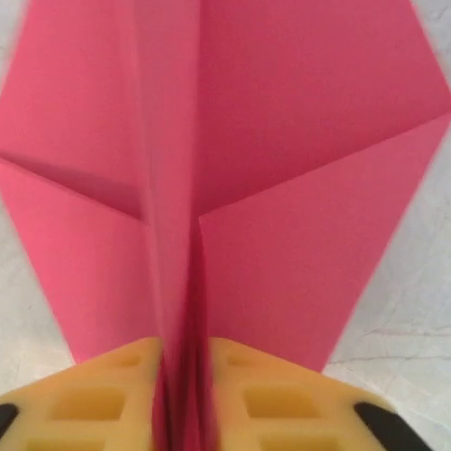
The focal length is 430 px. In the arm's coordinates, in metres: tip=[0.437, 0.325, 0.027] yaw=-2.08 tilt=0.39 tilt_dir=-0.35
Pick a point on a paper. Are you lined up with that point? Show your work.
Paper: at (223, 111)
Where the gripper would land: (183, 358)
Gap right in the image ≈ 0.009 m
Gap up in the image ≈ 0.052 m
Image right, in the arm's axes = (cos(yaw), sin(yaw)) = (cos(-2.08), sin(-2.08)) = (-0.487, -0.873)
Image up, in the arm's axes = (-sin(yaw), cos(yaw)) = (0.873, -0.487)
Move = gap right × image right + gap up × image up = 0.009 × (-0.487, -0.873) + 0.052 × (0.873, -0.487) = (0.041, -0.033) m
Goal = tip + move = (0.437, 0.325) + (0.041, -0.033) = (0.478, 0.292) m
Distance to move = √(0.041² + (-0.033)²) = 0.053 m
Lined up (within 0.02 m)? 0.053 ≥ 0.02, so no
